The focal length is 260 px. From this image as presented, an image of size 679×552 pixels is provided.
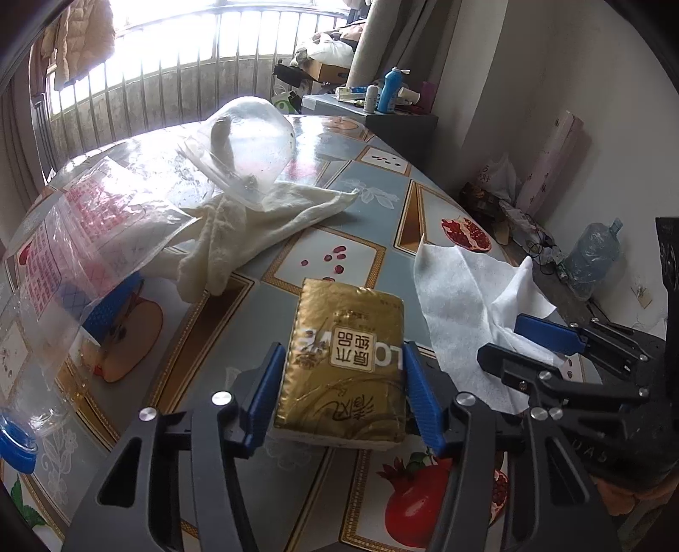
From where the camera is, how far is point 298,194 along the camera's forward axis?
0.204 meters

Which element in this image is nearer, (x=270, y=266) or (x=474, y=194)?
(x=270, y=266)

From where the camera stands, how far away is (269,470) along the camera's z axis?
0.305 ft

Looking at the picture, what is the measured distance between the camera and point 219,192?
0.212m

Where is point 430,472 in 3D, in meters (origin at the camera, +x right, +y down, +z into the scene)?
(0.045, 0.091, 0.100)

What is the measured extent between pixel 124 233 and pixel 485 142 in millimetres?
1519

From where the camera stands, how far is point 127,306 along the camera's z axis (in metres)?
0.127

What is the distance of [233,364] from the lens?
0.122 metres

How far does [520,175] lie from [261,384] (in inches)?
70.94

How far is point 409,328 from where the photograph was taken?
153 mm

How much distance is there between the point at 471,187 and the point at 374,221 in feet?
4.197

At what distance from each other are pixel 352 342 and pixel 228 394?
5.3 centimetres

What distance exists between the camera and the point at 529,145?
113.8cm

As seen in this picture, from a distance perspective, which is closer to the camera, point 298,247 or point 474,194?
point 298,247

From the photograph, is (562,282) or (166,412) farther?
(562,282)

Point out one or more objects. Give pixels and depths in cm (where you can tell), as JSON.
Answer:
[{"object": "clear plastic bowl", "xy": [251, 145]}, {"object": "fruit-print table", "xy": [361, 187]}, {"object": "gold tissue pack", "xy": [340, 365], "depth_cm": 9.9}, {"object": "cream cloth", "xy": [255, 217], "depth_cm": 17.2}, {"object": "blue cap", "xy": [17, 446]}, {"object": "tissue sheet", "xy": [463, 289], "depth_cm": 18.1}]

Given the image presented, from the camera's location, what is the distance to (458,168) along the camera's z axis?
1.163 metres

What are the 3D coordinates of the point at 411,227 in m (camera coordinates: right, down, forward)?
(0.062, -0.052, 0.219)
